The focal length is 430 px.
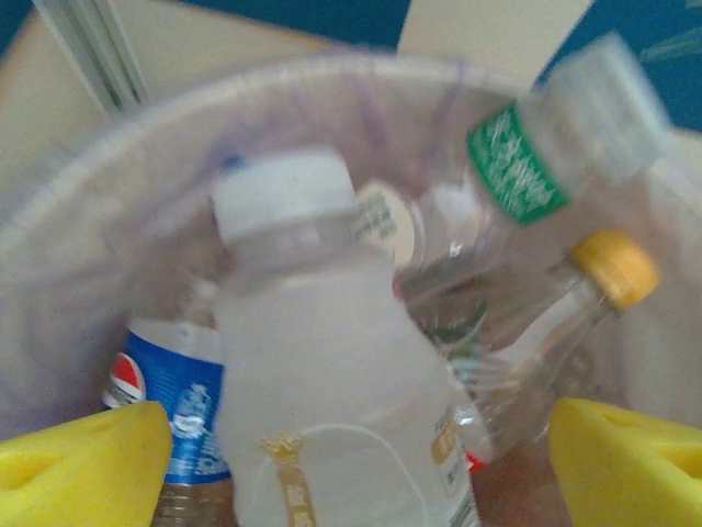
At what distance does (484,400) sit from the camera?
0.16 metres

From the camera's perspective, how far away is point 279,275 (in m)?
0.11

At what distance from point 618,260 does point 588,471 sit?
0.335 ft

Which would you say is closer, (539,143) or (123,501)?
(123,501)

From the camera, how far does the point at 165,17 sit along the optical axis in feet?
1.23

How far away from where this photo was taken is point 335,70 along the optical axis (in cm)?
14.5

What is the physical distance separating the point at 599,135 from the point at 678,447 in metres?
0.09

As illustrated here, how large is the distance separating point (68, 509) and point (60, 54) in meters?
0.43

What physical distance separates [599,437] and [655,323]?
0.13 metres

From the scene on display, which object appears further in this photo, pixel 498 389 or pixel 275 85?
pixel 498 389

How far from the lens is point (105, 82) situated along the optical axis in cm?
42.2

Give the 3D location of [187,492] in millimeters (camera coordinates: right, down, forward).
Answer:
(-54, 76, 141)

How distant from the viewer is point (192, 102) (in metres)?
0.13

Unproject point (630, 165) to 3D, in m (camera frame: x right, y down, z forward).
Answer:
(0.081, -0.029, 0.125)

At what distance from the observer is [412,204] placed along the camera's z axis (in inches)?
5.93

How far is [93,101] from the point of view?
0.43 m

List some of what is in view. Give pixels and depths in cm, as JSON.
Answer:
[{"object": "milky white bottle", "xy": [318, 383], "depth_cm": 10.2}, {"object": "bin", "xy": [110, 143], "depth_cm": 12.4}, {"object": "blue-labelled bottle", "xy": [176, 401], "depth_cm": 14.1}]

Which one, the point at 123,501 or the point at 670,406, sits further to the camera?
the point at 670,406
